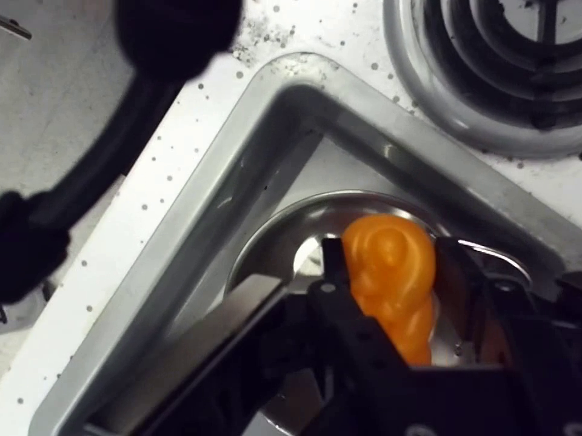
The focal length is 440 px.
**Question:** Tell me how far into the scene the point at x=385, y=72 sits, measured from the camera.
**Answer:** 195 mm

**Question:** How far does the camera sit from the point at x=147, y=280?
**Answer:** 214 mm

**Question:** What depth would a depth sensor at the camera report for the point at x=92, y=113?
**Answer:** 832 mm

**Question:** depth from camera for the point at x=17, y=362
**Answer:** 232 mm

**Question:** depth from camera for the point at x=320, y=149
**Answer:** 234 mm

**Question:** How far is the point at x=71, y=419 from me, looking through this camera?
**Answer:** 232 mm

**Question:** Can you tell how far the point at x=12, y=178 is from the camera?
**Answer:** 866 mm

